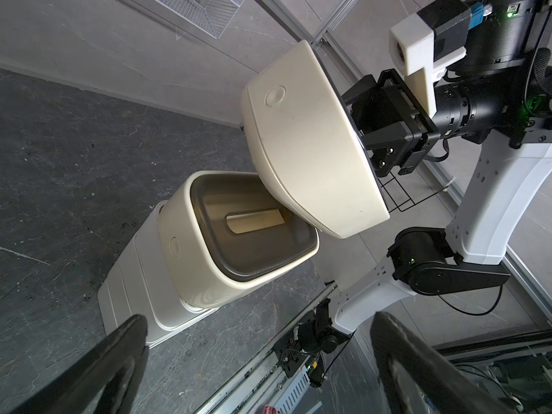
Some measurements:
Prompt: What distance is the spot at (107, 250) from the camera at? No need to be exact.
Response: Approx. 0.40 meters.

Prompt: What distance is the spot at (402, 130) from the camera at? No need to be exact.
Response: Approx. 0.22 meters.

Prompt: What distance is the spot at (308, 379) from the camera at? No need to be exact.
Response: Approx. 0.58 meters.

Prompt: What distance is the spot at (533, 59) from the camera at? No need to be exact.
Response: Approx. 0.23 meters.

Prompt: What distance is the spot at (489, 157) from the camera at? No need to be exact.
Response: Approx. 0.31 meters.

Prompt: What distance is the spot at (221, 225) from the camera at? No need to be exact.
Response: Approx. 0.21 meters.

